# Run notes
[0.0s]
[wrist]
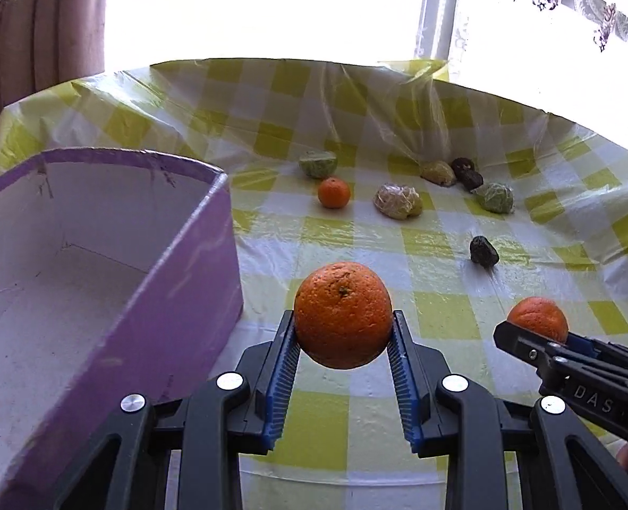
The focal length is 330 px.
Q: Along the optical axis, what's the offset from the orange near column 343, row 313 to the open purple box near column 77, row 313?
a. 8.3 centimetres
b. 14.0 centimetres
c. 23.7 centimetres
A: b. 14.0 centimetres
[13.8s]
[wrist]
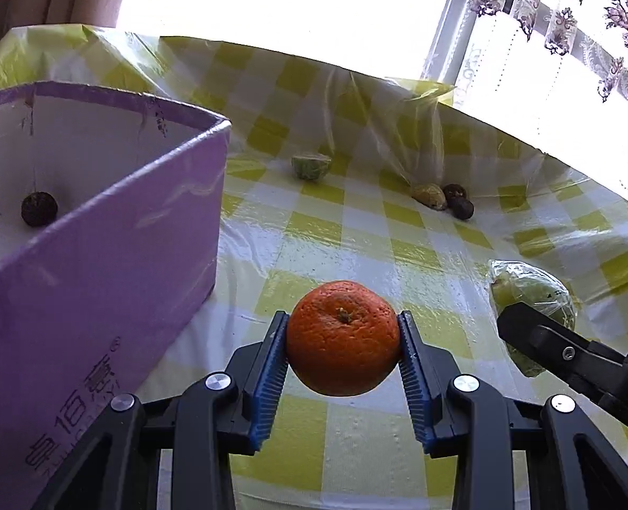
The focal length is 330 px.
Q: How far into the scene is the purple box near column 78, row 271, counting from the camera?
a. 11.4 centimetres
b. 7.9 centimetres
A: b. 7.9 centimetres
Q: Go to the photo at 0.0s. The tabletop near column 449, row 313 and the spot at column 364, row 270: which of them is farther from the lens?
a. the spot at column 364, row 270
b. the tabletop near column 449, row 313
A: b. the tabletop near column 449, row 313
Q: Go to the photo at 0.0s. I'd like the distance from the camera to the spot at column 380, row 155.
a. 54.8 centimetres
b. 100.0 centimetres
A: a. 54.8 centimetres
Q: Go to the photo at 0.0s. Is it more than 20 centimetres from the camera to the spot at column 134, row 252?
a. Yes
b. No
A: a. Yes
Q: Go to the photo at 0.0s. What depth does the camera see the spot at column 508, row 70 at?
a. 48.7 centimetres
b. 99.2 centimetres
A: a. 48.7 centimetres
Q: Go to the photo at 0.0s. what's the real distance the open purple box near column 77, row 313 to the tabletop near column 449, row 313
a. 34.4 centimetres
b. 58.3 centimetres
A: a. 34.4 centimetres
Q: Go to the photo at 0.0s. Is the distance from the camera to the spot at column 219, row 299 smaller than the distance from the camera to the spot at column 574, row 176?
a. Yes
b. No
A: a. Yes
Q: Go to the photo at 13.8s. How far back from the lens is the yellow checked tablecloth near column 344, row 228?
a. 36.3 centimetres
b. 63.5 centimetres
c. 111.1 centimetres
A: a. 36.3 centimetres
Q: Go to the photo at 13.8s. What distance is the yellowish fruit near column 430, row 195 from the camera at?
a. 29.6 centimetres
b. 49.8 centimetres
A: b. 49.8 centimetres
